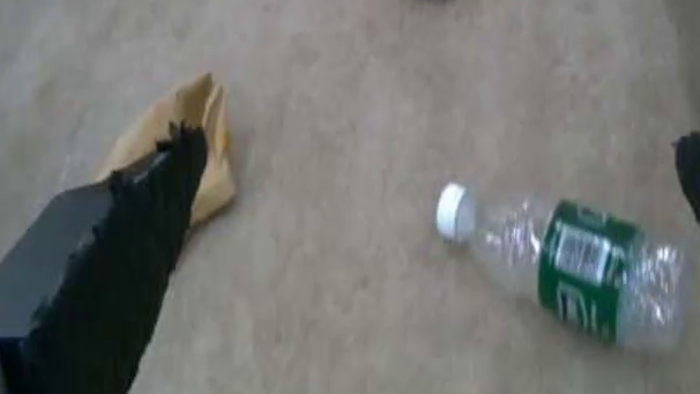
The longest visible dimension of the bottle is 178 mm.
Between the tan paper bag @ (195, 103) and the bottle, the object deeper in the scene is the tan paper bag.
